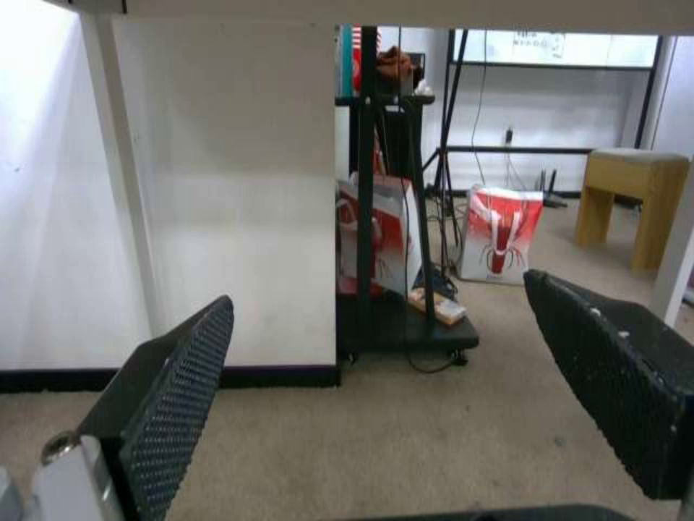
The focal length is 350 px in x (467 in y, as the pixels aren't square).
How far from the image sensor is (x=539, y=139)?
2847 mm

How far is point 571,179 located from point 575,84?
0.559 meters

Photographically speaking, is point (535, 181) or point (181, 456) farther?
point (535, 181)

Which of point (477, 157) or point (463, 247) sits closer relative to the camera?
point (463, 247)

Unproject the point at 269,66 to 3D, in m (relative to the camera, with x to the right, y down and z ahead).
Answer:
(-0.168, -0.306, 0.731)

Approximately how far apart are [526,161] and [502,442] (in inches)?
97.94

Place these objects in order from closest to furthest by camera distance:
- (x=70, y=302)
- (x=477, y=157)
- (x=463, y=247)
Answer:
(x=70, y=302) < (x=463, y=247) < (x=477, y=157)

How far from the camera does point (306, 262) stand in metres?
0.848

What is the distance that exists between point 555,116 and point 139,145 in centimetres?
301.1

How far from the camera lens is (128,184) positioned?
28.38 inches

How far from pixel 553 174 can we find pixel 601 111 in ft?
1.704

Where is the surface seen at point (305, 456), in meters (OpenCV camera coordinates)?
(-0.095, 0.308, 0.746)

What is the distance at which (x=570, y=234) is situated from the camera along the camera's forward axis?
83.79 inches

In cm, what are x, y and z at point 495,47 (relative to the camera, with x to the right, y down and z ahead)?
(97.5, -108.6, 236.8)

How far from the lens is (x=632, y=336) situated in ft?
0.253

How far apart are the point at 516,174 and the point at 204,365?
3.151 m

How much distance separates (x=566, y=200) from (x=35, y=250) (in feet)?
10.889

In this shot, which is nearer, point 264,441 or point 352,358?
point 264,441

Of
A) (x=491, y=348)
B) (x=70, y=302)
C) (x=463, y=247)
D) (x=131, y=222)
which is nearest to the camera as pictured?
(x=131, y=222)

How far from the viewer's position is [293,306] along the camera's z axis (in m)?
0.876

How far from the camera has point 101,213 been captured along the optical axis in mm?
788

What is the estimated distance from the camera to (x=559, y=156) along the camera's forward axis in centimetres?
283.0

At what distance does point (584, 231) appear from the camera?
197.0 cm
